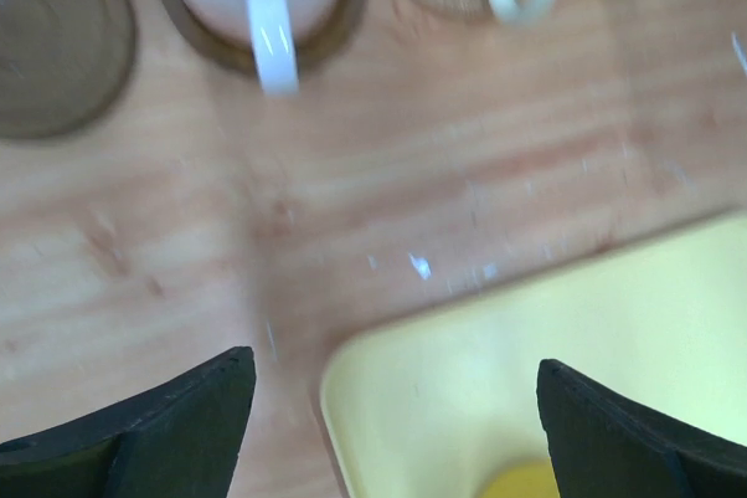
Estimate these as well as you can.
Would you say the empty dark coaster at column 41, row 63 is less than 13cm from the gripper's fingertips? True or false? false
